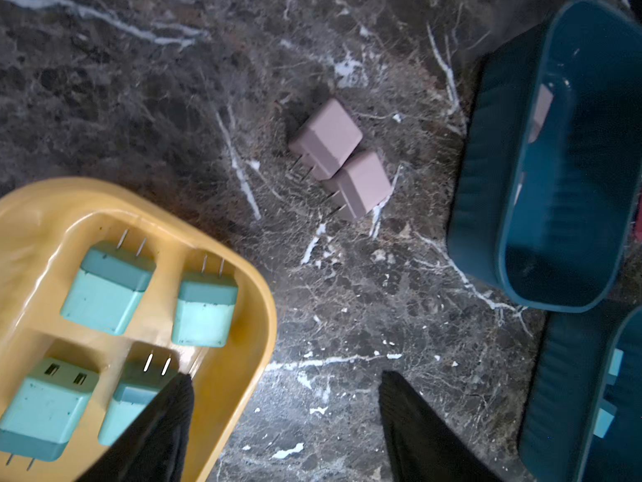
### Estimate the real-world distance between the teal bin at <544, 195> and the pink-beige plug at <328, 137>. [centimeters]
Measured in 3D, the distance from the teal bin at <544, 195> to the pink-beige plug at <328, 137> is 28.4 cm.

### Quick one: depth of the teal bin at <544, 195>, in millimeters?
Along the camera's viewing axis, the teal bin at <544, 195> is 316 mm out.

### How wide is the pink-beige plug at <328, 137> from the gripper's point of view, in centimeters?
In reality, the pink-beige plug at <328, 137> is 4.9 cm wide.

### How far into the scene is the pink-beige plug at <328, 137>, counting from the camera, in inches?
Looking through the camera, the pink-beige plug at <328, 137> is about 8.4 in away.

